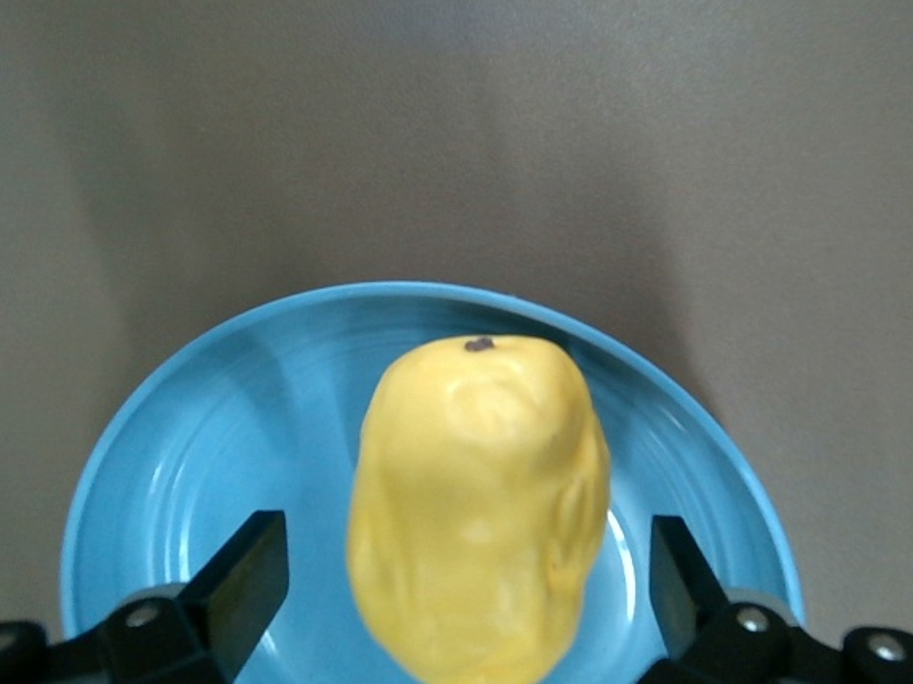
### Q: Based on the wrist camera image, which vertical direction must the end effector shift to point directly at the lumpy yellow potato at pixel 478,499?
up

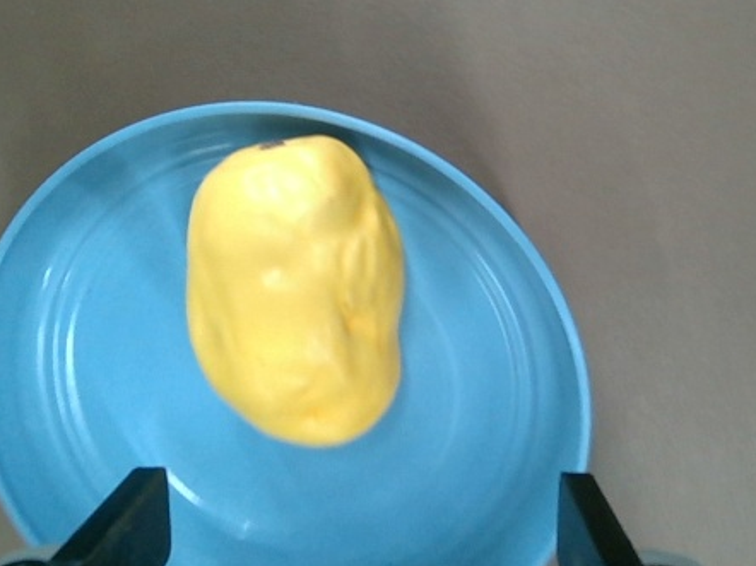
### Q: Based on the wrist camera image, which vertical direction must the end effector shift to point directly at the yellow-orange potato at pixel 300,288?
up

